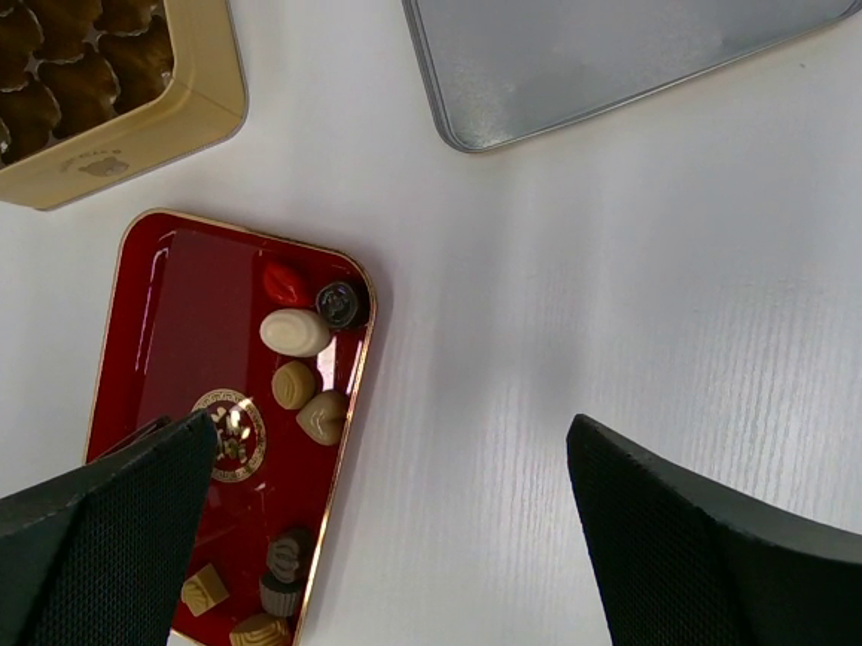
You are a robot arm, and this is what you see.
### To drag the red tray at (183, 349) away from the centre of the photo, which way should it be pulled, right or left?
left

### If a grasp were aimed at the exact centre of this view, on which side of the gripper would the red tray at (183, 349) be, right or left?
left

